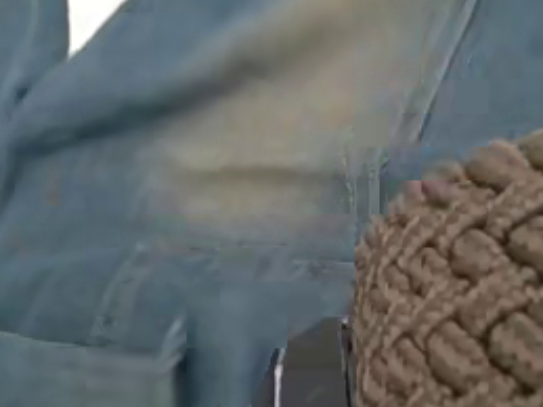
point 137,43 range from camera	0.437 m
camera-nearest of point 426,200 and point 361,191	point 426,200
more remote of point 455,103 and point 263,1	point 263,1
